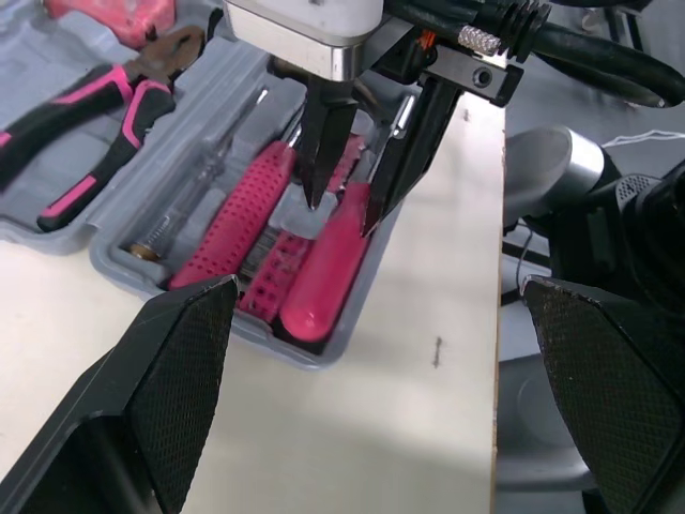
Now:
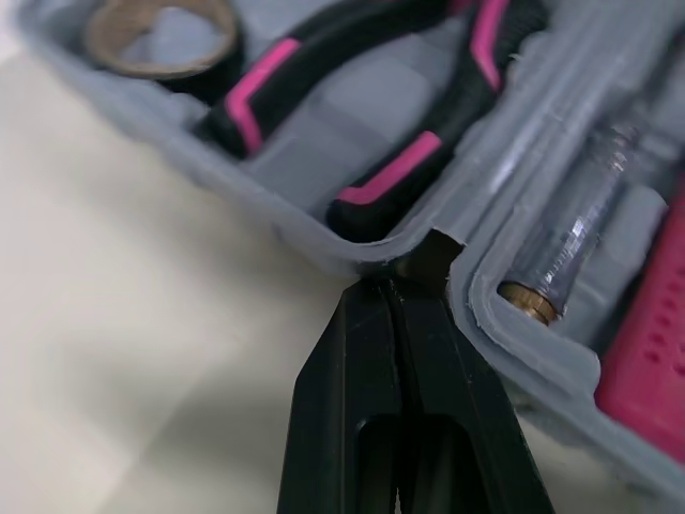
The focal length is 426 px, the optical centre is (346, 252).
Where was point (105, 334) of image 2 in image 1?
out of view
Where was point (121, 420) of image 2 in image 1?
out of view
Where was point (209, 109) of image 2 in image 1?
out of view
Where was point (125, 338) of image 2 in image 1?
out of view
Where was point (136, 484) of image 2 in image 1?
out of view
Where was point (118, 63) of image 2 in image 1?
out of view
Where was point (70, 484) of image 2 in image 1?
out of view
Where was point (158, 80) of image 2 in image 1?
out of view
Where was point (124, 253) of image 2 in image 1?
out of view
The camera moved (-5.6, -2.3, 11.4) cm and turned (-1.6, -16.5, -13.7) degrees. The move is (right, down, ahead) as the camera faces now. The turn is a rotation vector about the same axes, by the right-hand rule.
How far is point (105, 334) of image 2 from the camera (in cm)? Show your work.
Same point in image 1: out of view, so can't triangulate
Depth: about 9.3 cm
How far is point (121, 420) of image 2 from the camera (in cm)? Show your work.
Same point in image 1: out of view, so can't triangulate
Depth: about 8.7 cm
